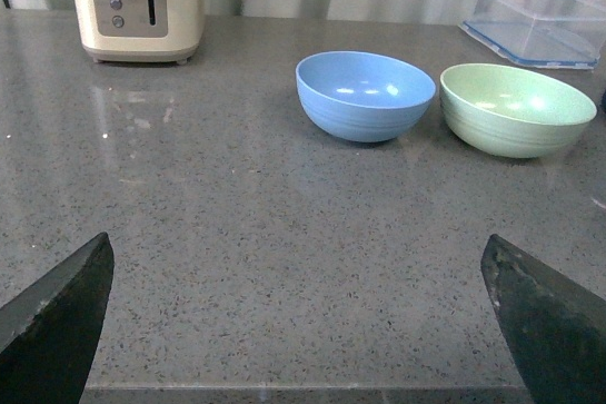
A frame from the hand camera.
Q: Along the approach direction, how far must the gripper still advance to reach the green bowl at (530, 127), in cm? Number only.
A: 25.7
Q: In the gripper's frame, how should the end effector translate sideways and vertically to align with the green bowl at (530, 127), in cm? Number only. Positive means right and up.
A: (+22.7, -9.5)
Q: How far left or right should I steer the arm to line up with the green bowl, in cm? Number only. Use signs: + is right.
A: +22.7
